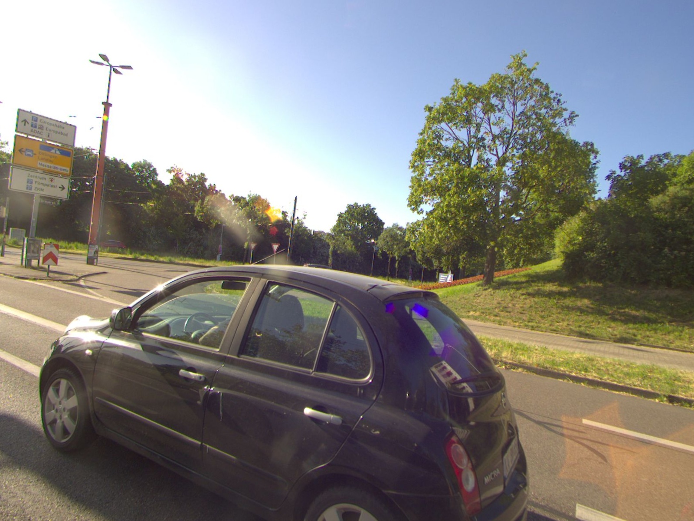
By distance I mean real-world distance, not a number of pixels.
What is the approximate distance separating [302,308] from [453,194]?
1741 cm

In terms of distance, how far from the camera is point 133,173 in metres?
65.3

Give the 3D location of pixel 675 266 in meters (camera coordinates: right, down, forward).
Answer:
(13.36, 0.25, 18.02)

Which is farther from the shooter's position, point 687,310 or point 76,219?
point 76,219

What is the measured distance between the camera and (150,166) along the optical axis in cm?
7099

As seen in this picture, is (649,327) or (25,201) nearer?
(649,327)

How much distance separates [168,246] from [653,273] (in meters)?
65.8

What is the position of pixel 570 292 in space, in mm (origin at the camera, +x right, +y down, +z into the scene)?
(10040, 1397, 19667)

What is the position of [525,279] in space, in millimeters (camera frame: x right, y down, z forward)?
(9452, 1001, 23084)

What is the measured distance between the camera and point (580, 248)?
22.2 m

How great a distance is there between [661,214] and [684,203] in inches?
78.2

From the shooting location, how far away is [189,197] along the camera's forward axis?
72695 mm

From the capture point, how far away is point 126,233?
65.8 m

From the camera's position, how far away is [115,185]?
60099 mm

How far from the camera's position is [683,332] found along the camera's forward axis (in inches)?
588

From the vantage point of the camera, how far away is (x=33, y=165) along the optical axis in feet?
58.2

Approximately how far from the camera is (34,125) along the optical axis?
17.6 metres

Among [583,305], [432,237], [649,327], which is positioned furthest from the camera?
[432,237]

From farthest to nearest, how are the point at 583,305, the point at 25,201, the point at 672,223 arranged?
1. the point at 25,201
2. the point at 672,223
3. the point at 583,305

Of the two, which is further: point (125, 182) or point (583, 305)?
point (125, 182)

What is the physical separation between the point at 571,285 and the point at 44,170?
24.2 m

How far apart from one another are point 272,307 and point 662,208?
2487 centimetres

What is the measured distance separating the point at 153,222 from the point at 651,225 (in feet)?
220
